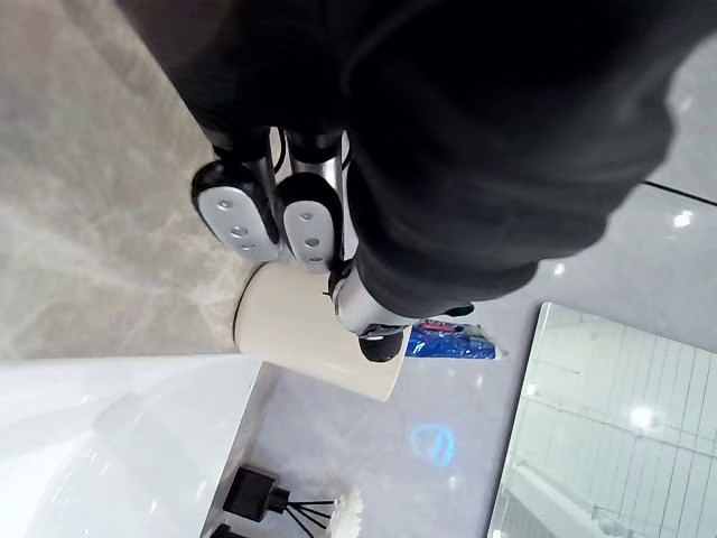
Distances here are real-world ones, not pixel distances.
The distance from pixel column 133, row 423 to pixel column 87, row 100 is 23.8 cm.
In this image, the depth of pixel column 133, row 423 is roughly 25.0 cm.
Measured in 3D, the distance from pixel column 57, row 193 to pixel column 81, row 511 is 25.4 cm.
